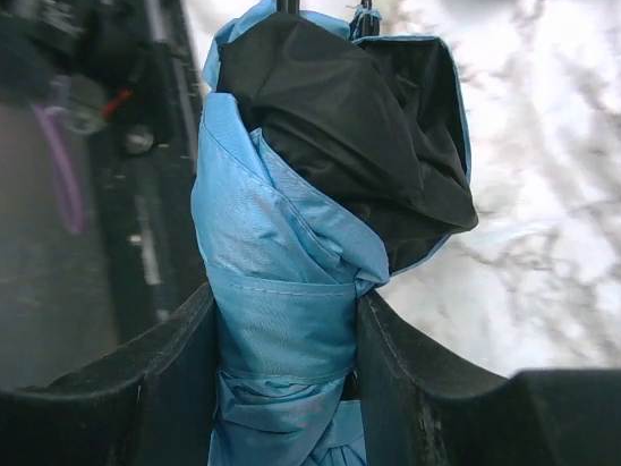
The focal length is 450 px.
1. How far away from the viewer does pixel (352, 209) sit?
112 millimeters
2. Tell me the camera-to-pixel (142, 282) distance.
437 millimeters
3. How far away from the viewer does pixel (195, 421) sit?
99 millimeters
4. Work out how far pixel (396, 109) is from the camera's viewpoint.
110 millimeters
